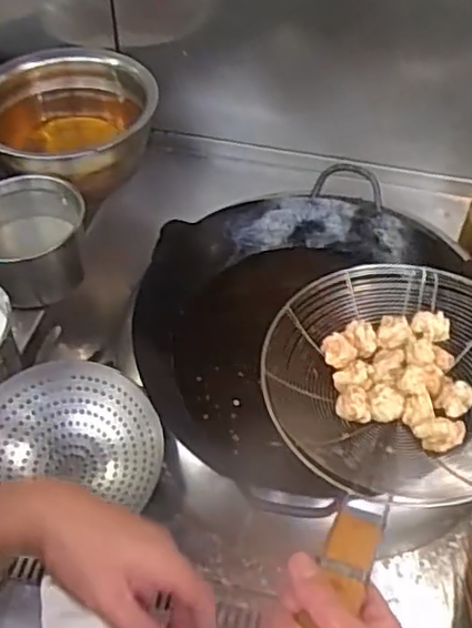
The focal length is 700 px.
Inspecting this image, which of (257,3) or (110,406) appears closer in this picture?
(110,406)

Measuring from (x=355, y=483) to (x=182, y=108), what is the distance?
94.3 cm

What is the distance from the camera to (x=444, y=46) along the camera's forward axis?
1201mm

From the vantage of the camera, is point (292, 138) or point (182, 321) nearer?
point (182, 321)

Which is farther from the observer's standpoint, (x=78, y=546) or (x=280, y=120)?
(x=280, y=120)

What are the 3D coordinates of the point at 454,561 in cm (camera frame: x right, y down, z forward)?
(26.4, 29.9, 85.2)

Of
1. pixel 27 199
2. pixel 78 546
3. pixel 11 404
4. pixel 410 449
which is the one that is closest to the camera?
pixel 78 546

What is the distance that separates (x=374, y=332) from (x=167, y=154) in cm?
83.2

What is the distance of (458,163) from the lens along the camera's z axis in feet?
4.131

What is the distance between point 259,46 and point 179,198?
1.233 ft

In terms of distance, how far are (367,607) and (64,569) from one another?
20.0cm

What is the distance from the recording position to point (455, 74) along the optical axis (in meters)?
1.274

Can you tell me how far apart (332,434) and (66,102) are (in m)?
0.950

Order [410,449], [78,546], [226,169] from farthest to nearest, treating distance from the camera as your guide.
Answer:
1. [226,169]
2. [410,449]
3. [78,546]

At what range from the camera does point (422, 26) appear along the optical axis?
3.803 ft

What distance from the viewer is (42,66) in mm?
1270

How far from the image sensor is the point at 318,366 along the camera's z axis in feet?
2.336

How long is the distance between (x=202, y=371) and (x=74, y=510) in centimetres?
39.4

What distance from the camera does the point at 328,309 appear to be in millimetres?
742

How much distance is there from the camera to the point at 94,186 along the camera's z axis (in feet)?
3.702

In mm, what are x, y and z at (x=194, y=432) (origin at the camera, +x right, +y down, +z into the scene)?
(-48, 138, 824)

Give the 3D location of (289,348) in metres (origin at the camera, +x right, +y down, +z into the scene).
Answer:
(0.054, 0.035, 0.708)

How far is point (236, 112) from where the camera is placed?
1296 millimetres
